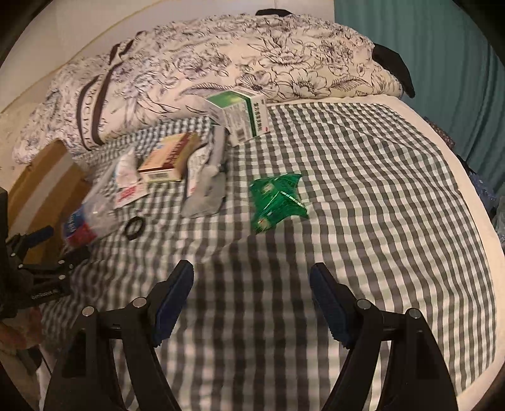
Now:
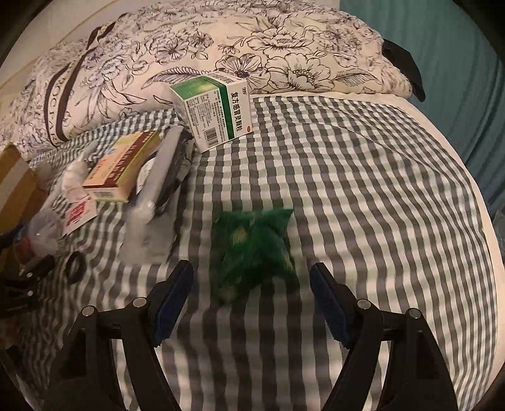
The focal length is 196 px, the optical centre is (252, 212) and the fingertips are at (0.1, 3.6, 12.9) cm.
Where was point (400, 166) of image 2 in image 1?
[379, 147]
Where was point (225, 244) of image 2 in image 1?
[259, 193]
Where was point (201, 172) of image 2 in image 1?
[236, 158]
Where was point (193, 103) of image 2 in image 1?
[228, 111]
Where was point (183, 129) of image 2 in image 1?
[225, 127]
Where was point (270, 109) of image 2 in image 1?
[281, 114]
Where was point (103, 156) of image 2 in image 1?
[152, 151]
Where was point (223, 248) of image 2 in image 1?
[257, 197]
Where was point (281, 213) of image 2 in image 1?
[293, 176]
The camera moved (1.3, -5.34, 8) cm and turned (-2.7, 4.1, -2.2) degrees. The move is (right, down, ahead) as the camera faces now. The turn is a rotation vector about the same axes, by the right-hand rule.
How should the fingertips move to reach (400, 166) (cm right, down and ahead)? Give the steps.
Same point in image 1: (379, 147)
Lens distortion: large, but it has little effect on this depth
Without the rotation = (379, 147) rotated by (2.7, -4.1, 2.2) degrees = (364, 144)
Parallax in x = 364 - 400 = -36 px
Pixels from centre = 364 - 252 = 112 px
Depth = (focal length * move right - pixels from centre * move ahead) / parallax = (196 * 1.3 - 112 * 8) / (-36) = (254.8 - 896) / (-36) = -641.2 / (-36) = 17.8 cm
Right of the camera: about 17.5 cm
Down from the camera: about -5.5 cm
From the fingertips = (right, down, depth) - fingertips = (17.5, -5.5, 17.8) - (0.1, 3.6, 12.9) = (17.4, -9.1, 4.9) cm
Between the fingers? no
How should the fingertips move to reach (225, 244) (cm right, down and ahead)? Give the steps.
Same point in image 1: (259, 193)
Lens distortion: small
Without the rotation = (259, 193) rotated by (2.7, -4.1, 2.2) degrees = (246, 184)
Parallax in y = 184 - 244 = -60 px
Pixels from centre = 184 - 212 = -28 px
Depth = (focal length * move down - pixels from centre * move ahead) / parallax = (196 * (-5.34) - (-28) * 8) / (-60) = (-1046.64 - (-224)) / (-60) = -822.64 / (-60) = 13.7 cm
Right of the camera = (x - centre x) * depth / focal length = (225 - 252) * 13.7 / 196 = -1.9 cm
Down from the camera = (y - centre y) * depth / focal length = (244 - 212) * 13.7 / 196 = 2.2 cm
From the fingertips = (right, down, depth) - fingertips = (-1.9, 2.2, 13.7) - (0.1, 3.6, 12.9) = (-2.0, -1.4, 0.8) cm
Between the fingers? maybe
